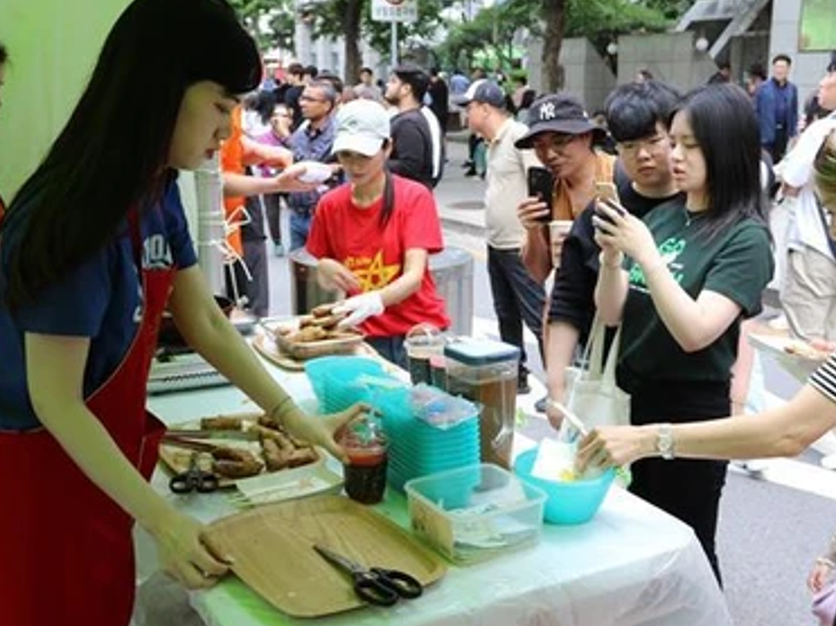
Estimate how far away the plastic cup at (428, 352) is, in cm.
211.5
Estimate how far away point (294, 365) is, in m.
2.834
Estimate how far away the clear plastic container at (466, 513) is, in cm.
166.1
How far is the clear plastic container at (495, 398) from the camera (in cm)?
186.0
